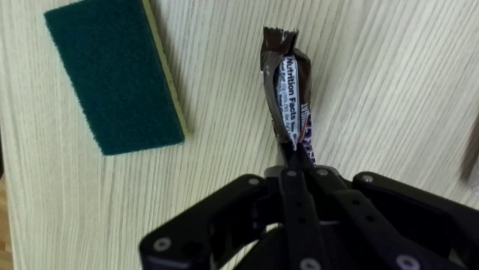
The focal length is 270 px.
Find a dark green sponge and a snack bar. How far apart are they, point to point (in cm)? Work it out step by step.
Dark green sponge: at (116, 75), depth ≈ 19.1 cm
Snack bar: at (288, 94), depth ≈ 15.0 cm
Offset in the image plane ≈ 11.5 cm
Depth offset = 19.1 - 15.0 = 4.1 cm
Straight-line distance = √(offset in the image plane² + depth offset²) = √(11.5² + 4.1²) = 12.2 cm
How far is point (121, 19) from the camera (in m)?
0.179
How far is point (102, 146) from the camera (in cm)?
21.2
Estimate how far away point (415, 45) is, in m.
0.184
